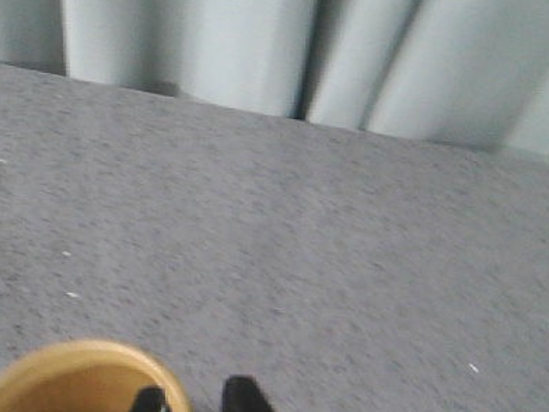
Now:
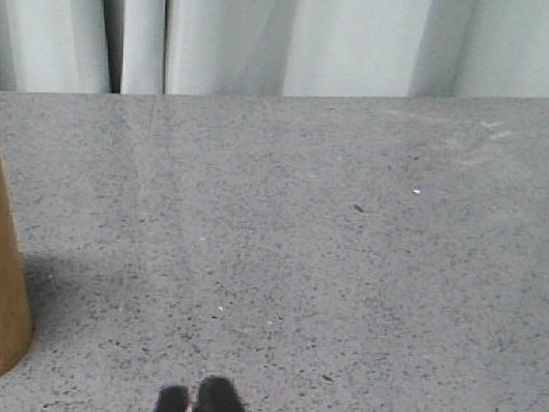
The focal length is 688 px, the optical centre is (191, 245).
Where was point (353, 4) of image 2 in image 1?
out of view
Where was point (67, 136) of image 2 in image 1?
[240, 192]
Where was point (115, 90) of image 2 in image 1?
[300, 115]
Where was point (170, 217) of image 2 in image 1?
[361, 370]
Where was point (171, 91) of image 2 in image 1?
[375, 129]
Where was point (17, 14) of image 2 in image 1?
[201, 10]
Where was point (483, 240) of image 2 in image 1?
out of view
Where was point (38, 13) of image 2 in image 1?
[228, 16]
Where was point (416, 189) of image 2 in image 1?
out of view
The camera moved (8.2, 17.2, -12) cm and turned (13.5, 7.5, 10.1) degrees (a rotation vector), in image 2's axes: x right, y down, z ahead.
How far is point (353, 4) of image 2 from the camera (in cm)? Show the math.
Same point in image 1: out of view, so can't triangulate
Depth ≈ 63.0 cm
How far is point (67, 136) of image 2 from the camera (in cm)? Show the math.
Same point in image 1: (240, 192)
Lens distortion: small
Corrected for the turn = (240, 192) rotated by (-13.5, -7.5, -10.1) degrees = (154, 355)
Disparity in y = 355 − 136 = 219 px
Pixels from centre = 355 − 245 = 110 px
Depth = (focal length × move down − pixels from centre × move ahead) / disparity = (688 × 17.2 − 110 × (-12)) / 219 = (11833.6 − (-1320)) / 219 = 13153.6 / 219 = 60.1 cm
